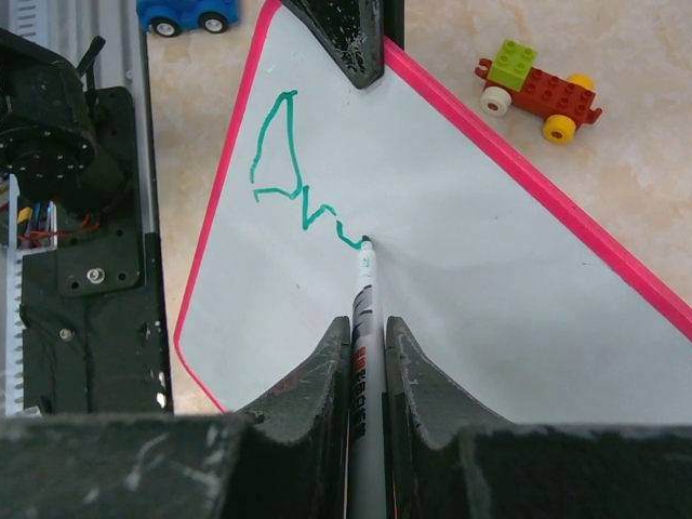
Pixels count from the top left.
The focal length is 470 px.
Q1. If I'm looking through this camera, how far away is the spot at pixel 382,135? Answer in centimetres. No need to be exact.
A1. It's 16 centimetres away.

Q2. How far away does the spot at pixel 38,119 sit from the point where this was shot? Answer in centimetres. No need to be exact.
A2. Estimated at 31 centimetres.

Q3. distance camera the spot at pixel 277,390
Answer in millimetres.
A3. Around 86 millimetres.

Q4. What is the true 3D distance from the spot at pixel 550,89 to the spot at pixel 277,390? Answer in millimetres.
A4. 418 millimetres

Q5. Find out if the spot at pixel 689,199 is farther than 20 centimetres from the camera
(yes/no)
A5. yes

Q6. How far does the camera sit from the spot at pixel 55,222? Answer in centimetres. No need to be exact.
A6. Close to 43 centimetres.

